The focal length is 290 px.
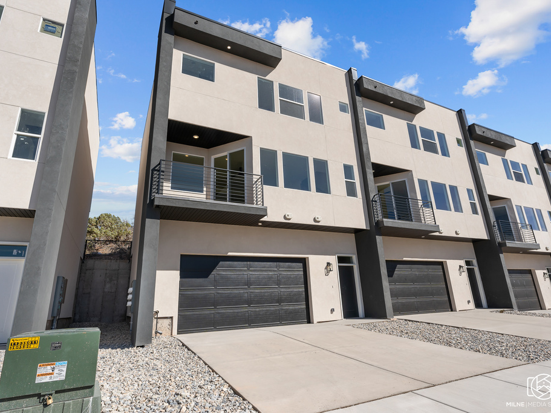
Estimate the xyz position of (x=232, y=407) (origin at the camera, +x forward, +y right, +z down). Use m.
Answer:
(3.64, -0.54, 2.55)

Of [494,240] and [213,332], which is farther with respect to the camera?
[494,240]

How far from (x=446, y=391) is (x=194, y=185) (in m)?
8.77

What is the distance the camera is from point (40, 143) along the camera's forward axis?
778cm

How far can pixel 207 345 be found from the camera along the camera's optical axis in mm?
7135

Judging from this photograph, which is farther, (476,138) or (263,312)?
(476,138)

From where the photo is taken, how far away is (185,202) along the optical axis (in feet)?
27.7

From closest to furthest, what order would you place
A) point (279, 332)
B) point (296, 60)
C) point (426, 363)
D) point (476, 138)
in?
1. point (426, 363)
2. point (279, 332)
3. point (296, 60)
4. point (476, 138)

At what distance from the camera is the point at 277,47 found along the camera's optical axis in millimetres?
12068

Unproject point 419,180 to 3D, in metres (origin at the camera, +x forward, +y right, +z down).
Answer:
(14.32, 7.23, -1.31)

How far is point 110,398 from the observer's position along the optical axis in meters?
3.92

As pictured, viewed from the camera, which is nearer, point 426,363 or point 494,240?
point 426,363

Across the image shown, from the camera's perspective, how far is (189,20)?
10.4 metres

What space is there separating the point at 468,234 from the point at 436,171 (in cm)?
370

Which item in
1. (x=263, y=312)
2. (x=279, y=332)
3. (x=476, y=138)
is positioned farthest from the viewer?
(x=476, y=138)

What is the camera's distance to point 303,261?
11.5m

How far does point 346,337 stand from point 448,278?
31.2 feet

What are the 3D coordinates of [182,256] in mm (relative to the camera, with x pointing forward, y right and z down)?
(9523, -3070, 1635)

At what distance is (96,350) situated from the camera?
3.51 meters

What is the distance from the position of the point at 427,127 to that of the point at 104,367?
1739 cm

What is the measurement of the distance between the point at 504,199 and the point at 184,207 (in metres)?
19.4

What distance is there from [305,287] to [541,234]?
17265mm

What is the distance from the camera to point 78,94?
28.6 ft
